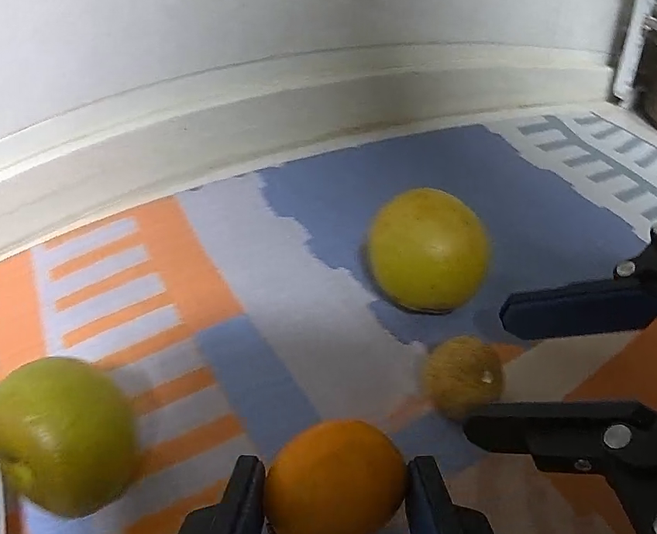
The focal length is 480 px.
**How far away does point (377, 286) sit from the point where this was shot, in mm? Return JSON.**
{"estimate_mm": 209}

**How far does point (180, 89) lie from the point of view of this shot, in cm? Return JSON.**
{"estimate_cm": 26.7}

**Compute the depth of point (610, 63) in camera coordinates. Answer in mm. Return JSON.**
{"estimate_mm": 481}

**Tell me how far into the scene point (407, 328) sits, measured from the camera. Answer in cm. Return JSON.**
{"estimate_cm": 19.0}

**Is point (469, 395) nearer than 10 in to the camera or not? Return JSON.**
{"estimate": true}

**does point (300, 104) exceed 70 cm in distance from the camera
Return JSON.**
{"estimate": false}

